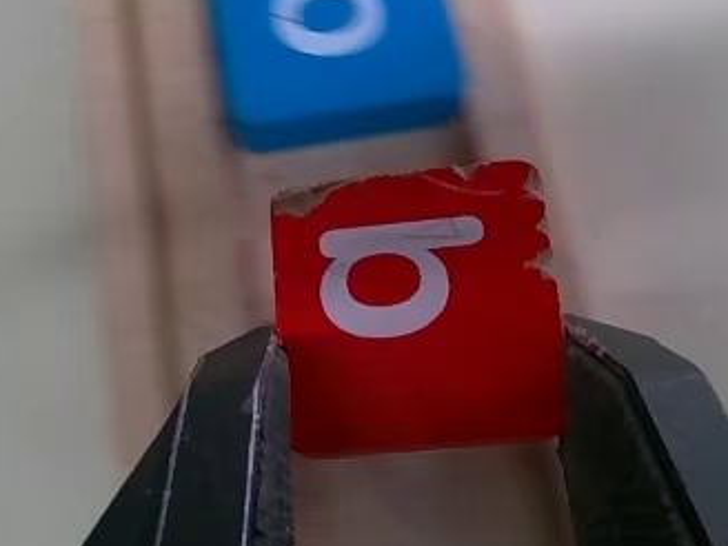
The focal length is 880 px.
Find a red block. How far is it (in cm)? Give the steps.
Location: (416, 291)
Endpoints: (280, 329), (558, 296)
Span in the image = sqrt((558 - 280)^2 + (329 - 296)^2) = 280 px
True span ≈ 3.0 cm
Depth = focal length * true span / span in the image = 880 * 3.0 / 280 = 9.4 cm
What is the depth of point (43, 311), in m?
0.116
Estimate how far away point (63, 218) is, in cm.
12.0
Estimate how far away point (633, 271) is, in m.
0.116
